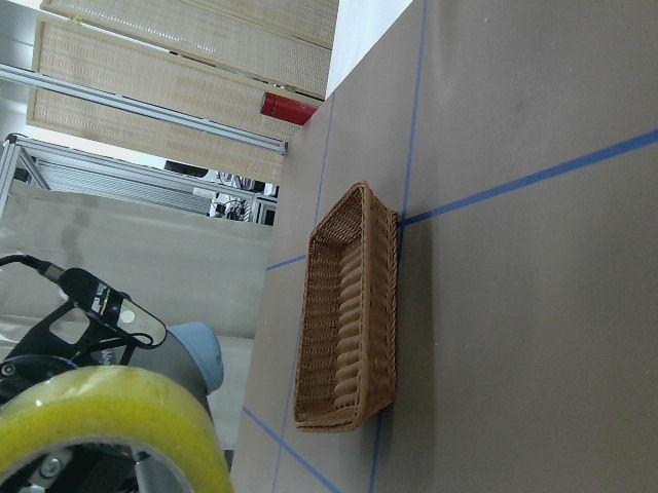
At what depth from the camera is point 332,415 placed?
0.691 m

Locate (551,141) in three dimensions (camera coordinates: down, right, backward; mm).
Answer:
(-99, 212, -452)

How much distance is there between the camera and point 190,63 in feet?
5.895

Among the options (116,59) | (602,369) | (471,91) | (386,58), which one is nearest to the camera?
(602,369)

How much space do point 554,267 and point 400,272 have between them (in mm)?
273

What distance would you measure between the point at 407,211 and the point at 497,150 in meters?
0.187

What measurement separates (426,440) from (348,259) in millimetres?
354

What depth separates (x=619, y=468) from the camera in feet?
1.085

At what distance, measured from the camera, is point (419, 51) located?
29.55 inches

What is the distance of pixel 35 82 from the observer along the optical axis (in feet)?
4.217

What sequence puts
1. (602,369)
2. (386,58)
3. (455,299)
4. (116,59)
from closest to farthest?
(602,369) → (455,299) → (386,58) → (116,59)

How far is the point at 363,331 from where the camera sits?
597mm

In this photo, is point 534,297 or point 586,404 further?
point 534,297

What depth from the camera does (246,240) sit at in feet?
6.685

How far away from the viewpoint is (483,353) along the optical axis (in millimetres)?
483

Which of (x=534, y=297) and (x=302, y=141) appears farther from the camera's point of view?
(x=302, y=141)

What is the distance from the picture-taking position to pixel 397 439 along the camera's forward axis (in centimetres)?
59.9

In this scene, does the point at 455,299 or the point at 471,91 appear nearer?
the point at 455,299

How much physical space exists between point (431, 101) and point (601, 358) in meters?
0.442

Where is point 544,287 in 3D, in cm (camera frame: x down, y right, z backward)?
(3.8, 19.4, -42.7)

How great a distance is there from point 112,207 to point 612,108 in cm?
186.7

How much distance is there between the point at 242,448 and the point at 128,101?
40.11 inches

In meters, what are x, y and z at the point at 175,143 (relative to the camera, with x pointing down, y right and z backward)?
(-0.416, -0.630, -1.940)
